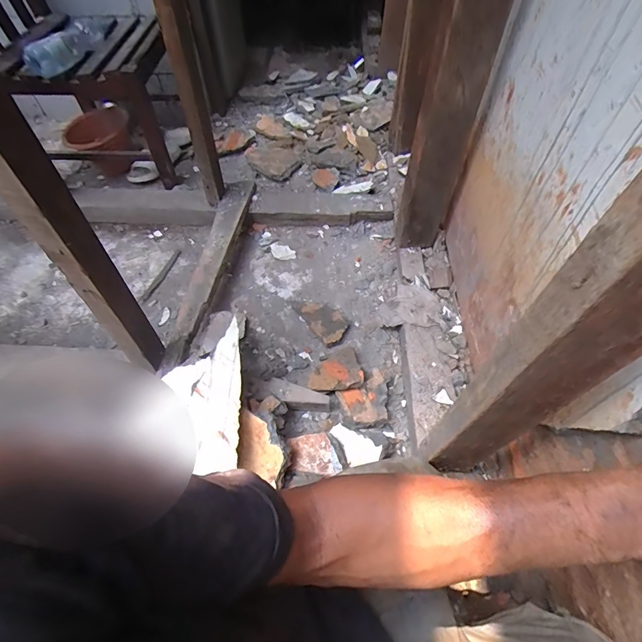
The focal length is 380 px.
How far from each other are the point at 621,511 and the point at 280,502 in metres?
0.247

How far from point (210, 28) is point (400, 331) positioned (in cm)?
158.6

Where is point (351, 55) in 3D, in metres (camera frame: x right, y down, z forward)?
(0.171, -1.467, 2.103)

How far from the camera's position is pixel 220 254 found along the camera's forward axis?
3.806ft

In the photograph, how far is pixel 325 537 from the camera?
0.304 meters

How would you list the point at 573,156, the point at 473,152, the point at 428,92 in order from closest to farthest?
the point at 573,156, the point at 428,92, the point at 473,152

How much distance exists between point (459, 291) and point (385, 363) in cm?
29.5

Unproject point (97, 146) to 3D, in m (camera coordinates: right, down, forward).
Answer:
(-0.817, -0.639, 1.391)

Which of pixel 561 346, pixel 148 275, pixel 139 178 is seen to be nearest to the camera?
pixel 561 346

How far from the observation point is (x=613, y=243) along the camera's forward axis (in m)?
0.277

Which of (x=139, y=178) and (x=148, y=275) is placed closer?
(x=148, y=275)

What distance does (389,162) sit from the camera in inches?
59.03

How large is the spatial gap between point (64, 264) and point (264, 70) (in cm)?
195.5

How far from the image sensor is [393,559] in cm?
29.5

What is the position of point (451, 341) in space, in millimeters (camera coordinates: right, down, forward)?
(345, 54, 1009)

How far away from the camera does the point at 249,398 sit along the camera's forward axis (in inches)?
35.08

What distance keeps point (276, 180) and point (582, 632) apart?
57.64 inches

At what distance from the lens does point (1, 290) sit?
1613 millimetres

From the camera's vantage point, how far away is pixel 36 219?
57.3 cm

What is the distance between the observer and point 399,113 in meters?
1.395

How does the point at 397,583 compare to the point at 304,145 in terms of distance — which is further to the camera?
the point at 304,145

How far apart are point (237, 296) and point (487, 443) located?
0.829 meters

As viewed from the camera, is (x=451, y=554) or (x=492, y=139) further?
(x=492, y=139)
